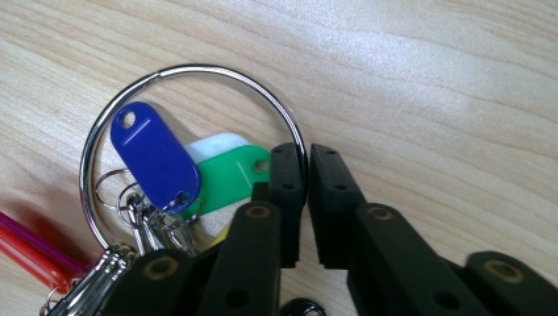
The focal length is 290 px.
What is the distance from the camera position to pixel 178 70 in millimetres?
111

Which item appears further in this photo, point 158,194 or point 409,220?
point 409,220

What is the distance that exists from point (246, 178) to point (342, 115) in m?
0.048

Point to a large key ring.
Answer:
(191, 69)

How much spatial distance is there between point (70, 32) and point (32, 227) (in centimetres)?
8.0

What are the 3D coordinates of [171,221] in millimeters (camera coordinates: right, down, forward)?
(-35, 21, 94)

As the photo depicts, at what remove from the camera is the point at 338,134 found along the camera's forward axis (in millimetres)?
115

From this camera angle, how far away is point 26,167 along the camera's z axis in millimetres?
114

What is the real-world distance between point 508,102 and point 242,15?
0.112 metres

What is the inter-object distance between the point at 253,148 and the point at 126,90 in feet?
0.182

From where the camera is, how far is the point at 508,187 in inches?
4.68

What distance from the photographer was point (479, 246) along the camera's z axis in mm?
121

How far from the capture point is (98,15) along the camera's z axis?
0.109m

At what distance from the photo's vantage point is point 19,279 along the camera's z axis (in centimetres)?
11.9

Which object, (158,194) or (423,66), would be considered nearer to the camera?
(158,194)

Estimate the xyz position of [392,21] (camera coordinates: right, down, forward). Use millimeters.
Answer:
(45, -53, 111)

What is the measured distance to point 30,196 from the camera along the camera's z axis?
116mm
